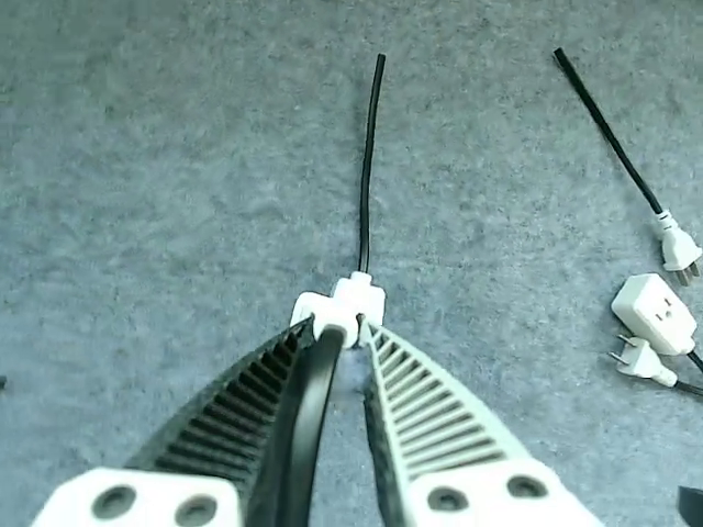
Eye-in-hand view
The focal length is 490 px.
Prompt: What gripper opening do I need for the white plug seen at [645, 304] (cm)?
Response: 3 centimeters.

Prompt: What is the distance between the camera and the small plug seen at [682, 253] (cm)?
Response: 33 centimeters.

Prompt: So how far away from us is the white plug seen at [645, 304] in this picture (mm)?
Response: 302 millimeters.

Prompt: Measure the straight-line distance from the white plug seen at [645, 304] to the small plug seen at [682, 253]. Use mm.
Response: 56 millimeters.

